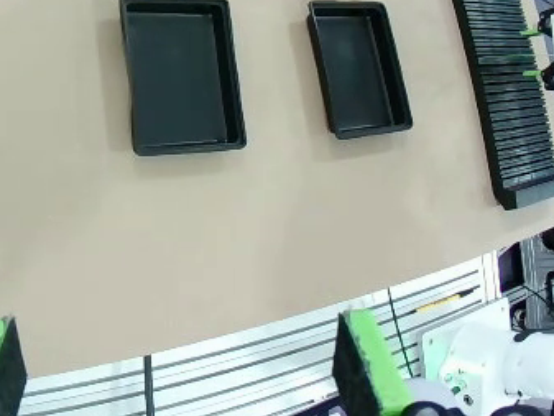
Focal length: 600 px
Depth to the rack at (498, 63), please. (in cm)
Looks like 95.9 centimetres.
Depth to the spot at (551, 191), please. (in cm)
Looks like 96.7 centimetres.
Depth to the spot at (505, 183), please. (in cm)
Looks like 93.7 centimetres.
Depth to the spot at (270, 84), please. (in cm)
Looks like 75.0 centimetres.
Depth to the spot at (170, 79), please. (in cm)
Looks like 67.9 centimetres.
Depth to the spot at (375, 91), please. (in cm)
Looks like 83.7 centimetres.
